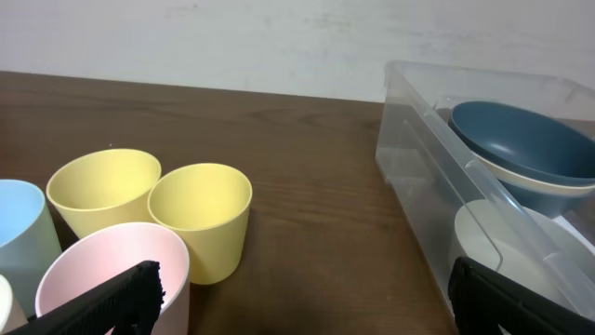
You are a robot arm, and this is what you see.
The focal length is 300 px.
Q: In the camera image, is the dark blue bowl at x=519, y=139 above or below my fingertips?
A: above
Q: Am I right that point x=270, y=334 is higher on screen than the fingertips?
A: no
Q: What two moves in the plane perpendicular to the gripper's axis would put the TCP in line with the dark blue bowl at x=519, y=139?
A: right 0.297 m, then down 0.071 m
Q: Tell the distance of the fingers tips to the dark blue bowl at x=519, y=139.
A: 0.436 m
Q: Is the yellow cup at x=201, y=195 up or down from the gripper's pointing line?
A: down
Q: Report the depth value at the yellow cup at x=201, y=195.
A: 0.274 m
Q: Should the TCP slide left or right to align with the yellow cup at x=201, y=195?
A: left
